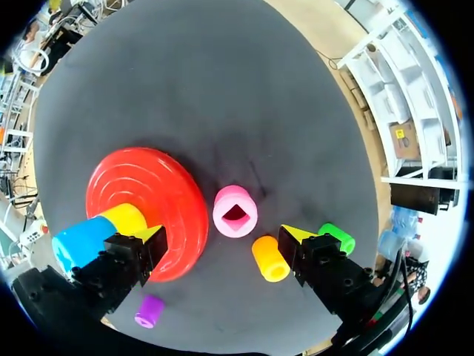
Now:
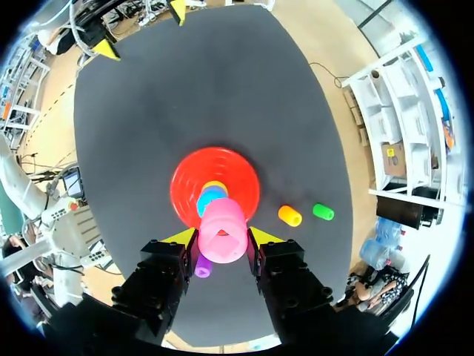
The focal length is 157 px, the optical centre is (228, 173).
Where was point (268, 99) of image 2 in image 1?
[209, 57]
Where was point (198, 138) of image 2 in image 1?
[111, 140]
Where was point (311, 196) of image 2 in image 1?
[310, 214]
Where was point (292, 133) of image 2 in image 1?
[258, 101]
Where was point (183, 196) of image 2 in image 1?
hidden
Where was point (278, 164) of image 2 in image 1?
[236, 162]
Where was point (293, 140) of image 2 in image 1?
[262, 114]
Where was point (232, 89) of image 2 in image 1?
[155, 60]
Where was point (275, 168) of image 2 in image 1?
[231, 171]
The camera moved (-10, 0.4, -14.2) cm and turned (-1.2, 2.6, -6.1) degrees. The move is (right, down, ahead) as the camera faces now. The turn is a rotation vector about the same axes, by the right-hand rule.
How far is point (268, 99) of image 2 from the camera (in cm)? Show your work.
Same point in image 1: (209, 57)
Lens distortion: too large to triangulate
Depth ≈ 29.9 cm
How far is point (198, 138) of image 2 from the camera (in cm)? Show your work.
Same point in image 1: (111, 140)
Lens distortion: too large to triangulate
Depth ≈ 29.8 cm
